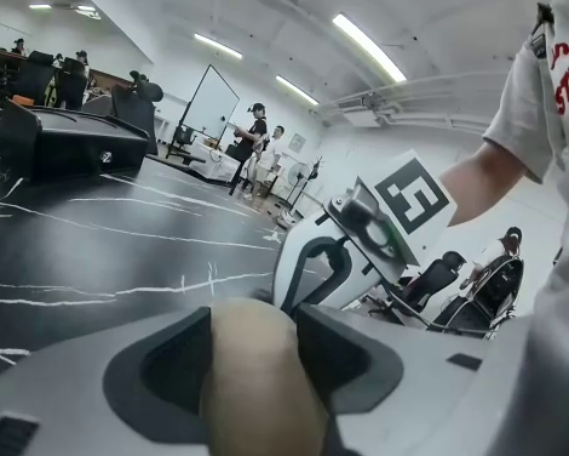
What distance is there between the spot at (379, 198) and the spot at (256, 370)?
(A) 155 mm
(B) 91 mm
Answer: A
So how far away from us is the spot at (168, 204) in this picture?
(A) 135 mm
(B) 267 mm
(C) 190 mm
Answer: B
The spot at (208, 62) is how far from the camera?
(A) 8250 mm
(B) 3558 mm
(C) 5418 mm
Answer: B
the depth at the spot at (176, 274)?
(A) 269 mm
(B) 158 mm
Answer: B
